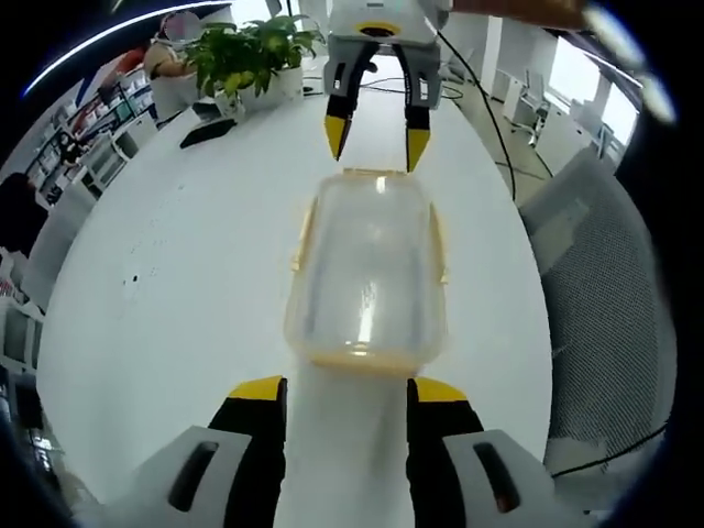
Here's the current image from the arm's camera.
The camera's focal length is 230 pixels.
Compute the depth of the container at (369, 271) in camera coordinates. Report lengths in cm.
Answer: About 24.5 cm.
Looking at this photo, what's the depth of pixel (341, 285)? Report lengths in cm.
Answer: 23.7 cm from the camera.
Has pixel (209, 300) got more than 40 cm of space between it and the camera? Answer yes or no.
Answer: No.
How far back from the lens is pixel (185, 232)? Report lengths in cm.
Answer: Depth: 28.8 cm.
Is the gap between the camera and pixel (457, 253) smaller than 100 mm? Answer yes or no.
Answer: No.
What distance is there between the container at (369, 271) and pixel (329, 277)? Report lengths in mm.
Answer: Somewhere around 42 mm.
